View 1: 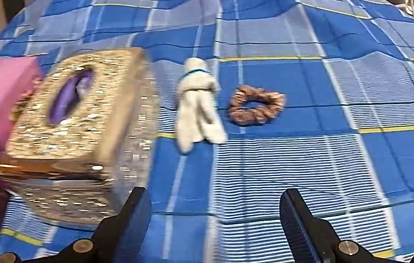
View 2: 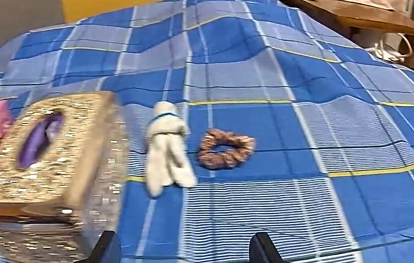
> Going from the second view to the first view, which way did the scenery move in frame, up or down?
up
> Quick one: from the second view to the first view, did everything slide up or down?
up
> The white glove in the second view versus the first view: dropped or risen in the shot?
dropped
